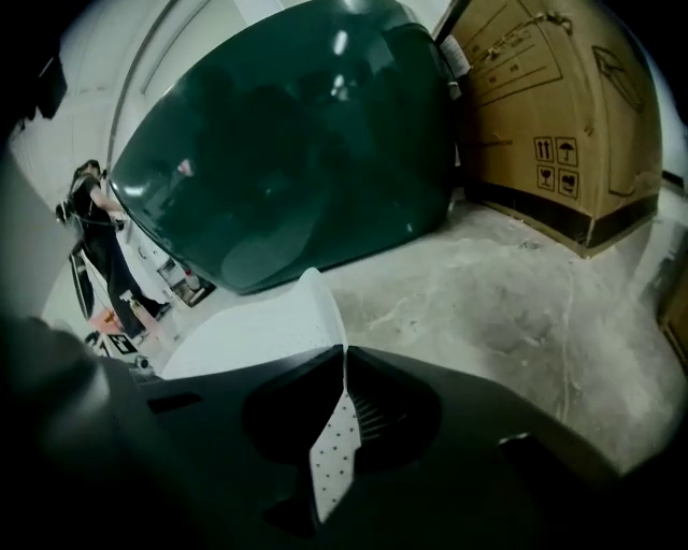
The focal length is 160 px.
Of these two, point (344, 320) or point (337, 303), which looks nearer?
point (344, 320)

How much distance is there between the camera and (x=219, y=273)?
0.408 meters

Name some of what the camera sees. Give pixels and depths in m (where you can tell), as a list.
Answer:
- mat (289, 321): 0.261 m
- bathtub (281, 141): 0.228 m
- large cardboard box (548, 109)

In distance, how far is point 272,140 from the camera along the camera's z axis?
0.737 feet

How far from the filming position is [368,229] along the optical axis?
0.343 meters

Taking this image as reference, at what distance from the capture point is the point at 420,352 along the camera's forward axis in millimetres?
160

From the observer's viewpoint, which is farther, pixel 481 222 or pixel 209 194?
pixel 481 222

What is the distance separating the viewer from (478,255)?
24.4 cm

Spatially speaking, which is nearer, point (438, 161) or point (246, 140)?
point (246, 140)

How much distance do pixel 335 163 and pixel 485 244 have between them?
321mm

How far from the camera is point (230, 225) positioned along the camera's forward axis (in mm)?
316

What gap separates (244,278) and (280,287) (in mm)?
109

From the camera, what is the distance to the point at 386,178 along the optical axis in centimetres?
28.0

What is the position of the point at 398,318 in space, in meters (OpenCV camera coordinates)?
(0.072, 0.067, 0.213)

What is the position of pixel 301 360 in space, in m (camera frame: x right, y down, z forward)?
(-0.023, 0.048, 0.078)

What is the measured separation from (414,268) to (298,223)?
9.82 inches

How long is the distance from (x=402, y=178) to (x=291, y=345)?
13.61 inches

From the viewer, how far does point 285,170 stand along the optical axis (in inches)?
10.26
